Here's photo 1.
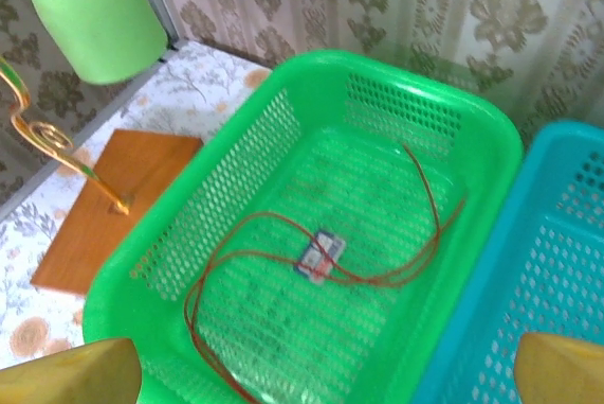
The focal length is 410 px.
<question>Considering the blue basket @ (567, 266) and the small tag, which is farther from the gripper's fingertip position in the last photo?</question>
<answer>The blue basket</answer>
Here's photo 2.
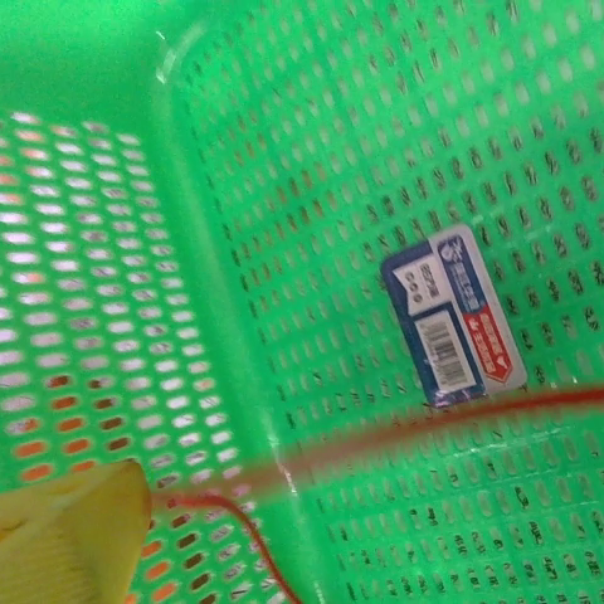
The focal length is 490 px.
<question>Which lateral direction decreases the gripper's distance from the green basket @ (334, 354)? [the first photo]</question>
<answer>Right</answer>
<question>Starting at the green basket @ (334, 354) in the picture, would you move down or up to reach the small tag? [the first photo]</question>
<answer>Up</answer>
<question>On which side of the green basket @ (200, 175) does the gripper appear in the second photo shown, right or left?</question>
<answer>Right</answer>
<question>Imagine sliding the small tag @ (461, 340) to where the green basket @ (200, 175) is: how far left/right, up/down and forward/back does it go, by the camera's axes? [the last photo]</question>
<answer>0.102 m left, 0.066 m up and 0.048 m forward</answer>
